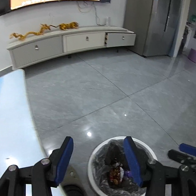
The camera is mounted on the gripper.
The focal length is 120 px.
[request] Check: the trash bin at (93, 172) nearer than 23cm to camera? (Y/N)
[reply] N.
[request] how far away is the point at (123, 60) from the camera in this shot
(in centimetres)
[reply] 157.2cm.
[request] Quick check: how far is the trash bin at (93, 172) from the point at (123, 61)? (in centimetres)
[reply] 148.8cm.
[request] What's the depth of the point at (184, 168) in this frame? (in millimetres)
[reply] 56mm.
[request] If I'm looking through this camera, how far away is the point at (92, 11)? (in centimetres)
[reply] 136.2cm.
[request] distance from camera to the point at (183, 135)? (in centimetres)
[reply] 70.1cm.
